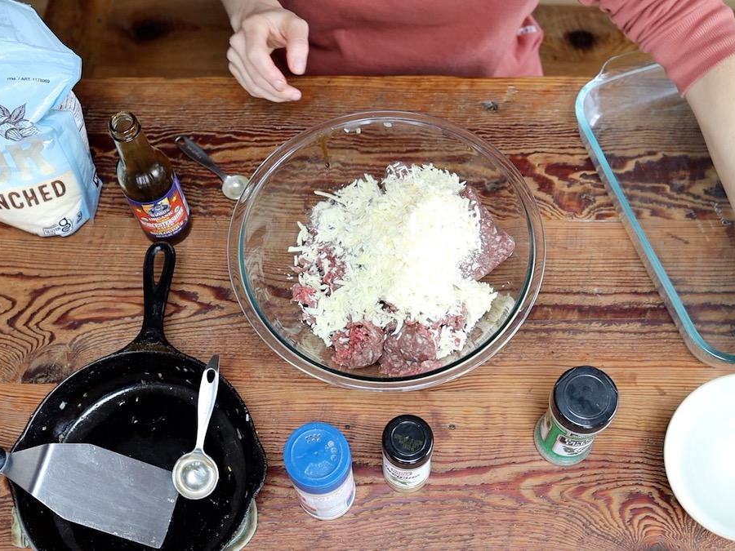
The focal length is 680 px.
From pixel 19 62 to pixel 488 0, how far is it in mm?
787

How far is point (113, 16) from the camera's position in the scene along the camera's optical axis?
188cm

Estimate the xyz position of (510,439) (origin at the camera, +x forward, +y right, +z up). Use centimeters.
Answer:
(102, 21, -24)

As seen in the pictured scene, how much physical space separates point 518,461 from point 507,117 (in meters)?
0.61

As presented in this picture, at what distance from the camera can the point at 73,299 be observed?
44.1 inches

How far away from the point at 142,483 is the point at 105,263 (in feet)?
1.29

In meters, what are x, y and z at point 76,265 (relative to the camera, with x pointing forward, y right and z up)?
(1.14, -0.50, 0.02)

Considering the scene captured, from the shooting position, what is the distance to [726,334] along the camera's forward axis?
108 centimetres

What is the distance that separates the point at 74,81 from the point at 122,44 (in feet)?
3.02

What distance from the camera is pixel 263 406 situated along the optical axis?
3.41 feet

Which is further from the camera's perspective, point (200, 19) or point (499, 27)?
point (200, 19)

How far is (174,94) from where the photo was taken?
4.16 ft

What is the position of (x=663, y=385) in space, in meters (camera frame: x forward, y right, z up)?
(1.05, 0.45, -0.17)

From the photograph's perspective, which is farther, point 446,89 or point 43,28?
point 446,89

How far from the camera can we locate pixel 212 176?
121 cm

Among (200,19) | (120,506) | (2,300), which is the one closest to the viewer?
(120,506)

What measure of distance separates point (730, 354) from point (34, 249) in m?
1.14

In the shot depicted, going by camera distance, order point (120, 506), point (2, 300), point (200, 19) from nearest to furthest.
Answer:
point (120, 506), point (2, 300), point (200, 19)

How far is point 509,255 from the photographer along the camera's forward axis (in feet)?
3.58

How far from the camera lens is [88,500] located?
927mm

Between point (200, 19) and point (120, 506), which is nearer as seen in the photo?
point (120, 506)

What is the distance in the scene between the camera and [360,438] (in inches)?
40.1

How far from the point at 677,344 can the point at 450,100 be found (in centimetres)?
57
